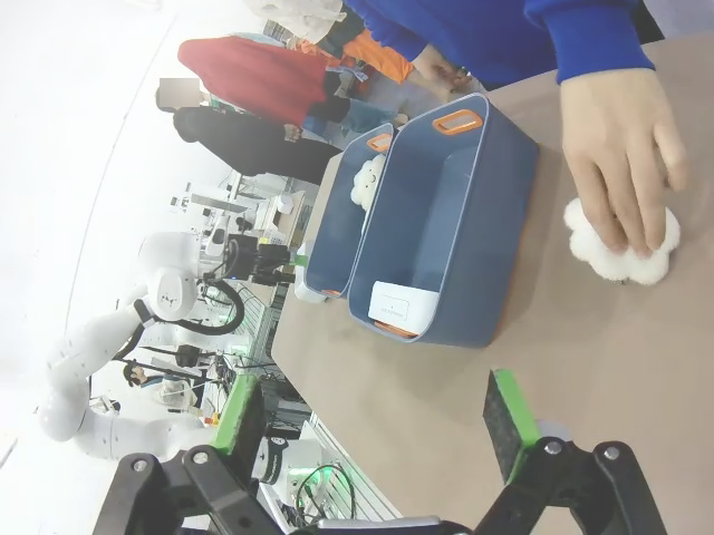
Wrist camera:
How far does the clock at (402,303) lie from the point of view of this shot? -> 0.45 meters.
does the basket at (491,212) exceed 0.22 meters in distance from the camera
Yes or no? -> Yes.
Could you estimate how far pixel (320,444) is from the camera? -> 1.05 meters.
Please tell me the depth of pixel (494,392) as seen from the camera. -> 0.12 meters.
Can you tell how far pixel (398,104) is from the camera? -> 2.84 meters.
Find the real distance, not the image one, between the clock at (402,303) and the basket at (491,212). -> 0.14 meters.
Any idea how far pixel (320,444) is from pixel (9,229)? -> 4.69 meters.
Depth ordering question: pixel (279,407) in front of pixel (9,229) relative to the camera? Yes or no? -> Yes.
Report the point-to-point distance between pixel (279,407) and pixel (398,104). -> 2.35 meters.
